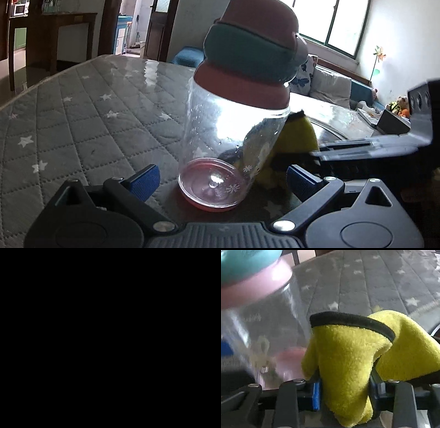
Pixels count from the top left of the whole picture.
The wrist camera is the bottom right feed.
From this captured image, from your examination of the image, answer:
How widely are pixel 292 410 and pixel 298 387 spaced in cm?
2.7

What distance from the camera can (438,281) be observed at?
377mm

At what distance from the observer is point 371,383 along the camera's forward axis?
10.9 centimetres

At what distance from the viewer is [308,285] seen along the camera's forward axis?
0.481 meters

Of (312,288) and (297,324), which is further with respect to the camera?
(312,288)

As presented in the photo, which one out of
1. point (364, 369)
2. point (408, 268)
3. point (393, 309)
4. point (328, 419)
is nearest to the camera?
point (364, 369)

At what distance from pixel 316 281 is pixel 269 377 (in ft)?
1.176

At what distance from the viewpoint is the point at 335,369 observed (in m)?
0.112

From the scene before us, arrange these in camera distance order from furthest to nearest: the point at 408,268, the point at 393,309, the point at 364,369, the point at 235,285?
1. the point at 408,268
2. the point at 393,309
3. the point at 235,285
4. the point at 364,369

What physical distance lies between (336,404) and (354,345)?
37 millimetres

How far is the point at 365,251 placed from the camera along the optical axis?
0.634 m

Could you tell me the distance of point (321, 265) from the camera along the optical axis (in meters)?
0.596

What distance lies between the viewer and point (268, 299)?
15.2 centimetres

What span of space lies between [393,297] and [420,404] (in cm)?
29.7

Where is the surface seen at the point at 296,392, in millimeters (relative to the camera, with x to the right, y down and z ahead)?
(-16, 24, 91)

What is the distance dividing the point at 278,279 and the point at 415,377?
0.142 metres

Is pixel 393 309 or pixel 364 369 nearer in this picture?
pixel 364 369

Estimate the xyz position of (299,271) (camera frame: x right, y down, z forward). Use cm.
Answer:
(-9.4, -19.8, 58.9)

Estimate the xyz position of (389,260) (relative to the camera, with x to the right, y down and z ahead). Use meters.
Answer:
(0.161, -0.215, 0.524)

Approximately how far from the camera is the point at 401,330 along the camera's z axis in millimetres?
171

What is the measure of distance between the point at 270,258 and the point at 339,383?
0.105 m

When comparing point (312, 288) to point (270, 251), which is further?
point (312, 288)

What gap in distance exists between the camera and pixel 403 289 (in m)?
0.374
